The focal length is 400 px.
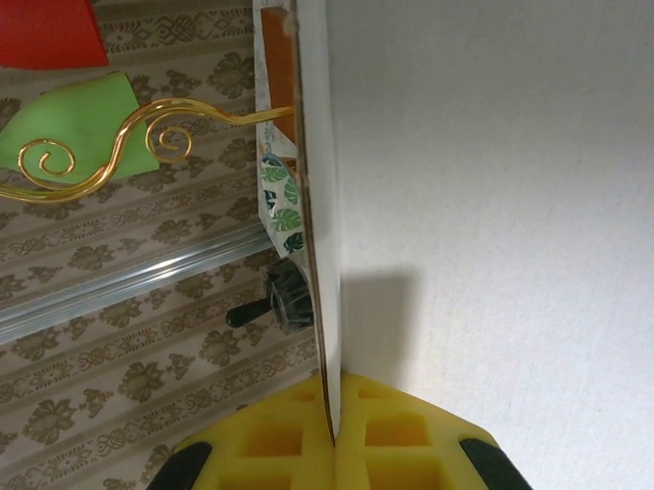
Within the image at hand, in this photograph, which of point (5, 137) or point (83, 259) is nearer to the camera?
point (5, 137)

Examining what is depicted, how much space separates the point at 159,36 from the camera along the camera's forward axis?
0.439 m

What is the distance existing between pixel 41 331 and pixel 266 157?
559mm

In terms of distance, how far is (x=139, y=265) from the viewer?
72.5 centimetres

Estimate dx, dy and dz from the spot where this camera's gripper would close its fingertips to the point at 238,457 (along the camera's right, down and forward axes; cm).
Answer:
(-1.5, -0.3, -3.4)

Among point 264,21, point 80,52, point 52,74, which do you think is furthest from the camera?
point 52,74

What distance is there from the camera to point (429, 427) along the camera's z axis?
6.7cm

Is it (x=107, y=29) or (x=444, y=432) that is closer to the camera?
(x=444, y=432)

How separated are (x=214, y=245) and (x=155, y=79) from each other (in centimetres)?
36.2

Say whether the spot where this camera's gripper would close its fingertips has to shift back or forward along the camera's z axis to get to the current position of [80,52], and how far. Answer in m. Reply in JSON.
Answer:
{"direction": "forward", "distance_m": 0.199}

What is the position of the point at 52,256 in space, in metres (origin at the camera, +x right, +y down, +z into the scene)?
(-0.433, 0.019, 0.616)

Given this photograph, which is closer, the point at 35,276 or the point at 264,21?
the point at 264,21

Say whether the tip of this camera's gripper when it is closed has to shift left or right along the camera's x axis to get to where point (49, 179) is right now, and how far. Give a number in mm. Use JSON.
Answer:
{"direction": "left", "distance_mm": 207}

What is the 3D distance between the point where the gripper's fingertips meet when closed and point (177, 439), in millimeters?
631

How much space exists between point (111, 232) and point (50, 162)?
1.258ft

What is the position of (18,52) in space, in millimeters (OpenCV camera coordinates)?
(-221, -137, 281)

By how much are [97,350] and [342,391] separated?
2.375 ft

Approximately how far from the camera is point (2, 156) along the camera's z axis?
296 mm

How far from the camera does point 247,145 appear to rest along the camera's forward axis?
62.9 centimetres

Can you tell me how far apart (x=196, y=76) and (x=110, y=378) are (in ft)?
1.626

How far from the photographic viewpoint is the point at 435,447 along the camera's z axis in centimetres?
6.1

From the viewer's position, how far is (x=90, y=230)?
61.1 centimetres

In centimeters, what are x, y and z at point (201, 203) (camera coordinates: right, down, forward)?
(-22.0, -7.1, 68.6)

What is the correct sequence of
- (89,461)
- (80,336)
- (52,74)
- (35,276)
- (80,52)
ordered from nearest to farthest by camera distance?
(80,52) → (52,74) → (89,461) → (35,276) → (80,336)

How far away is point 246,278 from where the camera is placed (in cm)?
78.1

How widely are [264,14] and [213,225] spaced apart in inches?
17.19

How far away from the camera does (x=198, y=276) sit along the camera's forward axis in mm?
769
